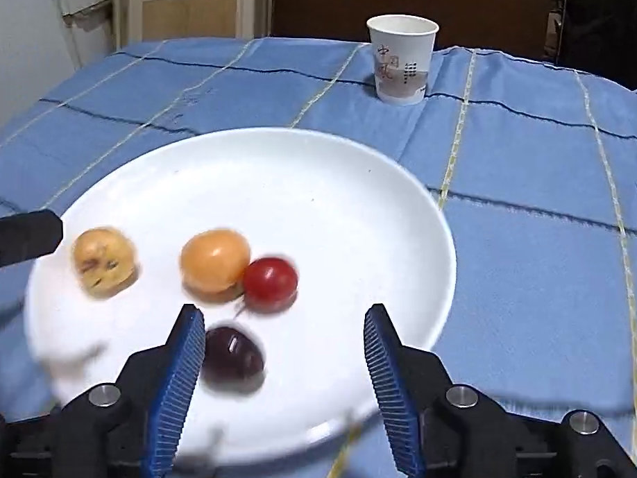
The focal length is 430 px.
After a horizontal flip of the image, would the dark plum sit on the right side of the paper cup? yes
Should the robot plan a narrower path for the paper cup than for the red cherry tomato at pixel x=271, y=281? no
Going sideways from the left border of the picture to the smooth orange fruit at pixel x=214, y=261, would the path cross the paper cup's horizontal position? no
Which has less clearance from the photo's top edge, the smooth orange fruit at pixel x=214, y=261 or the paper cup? the paper cup
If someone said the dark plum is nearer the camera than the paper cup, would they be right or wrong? right
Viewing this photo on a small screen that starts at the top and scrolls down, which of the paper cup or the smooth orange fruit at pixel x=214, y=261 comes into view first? the paper cup
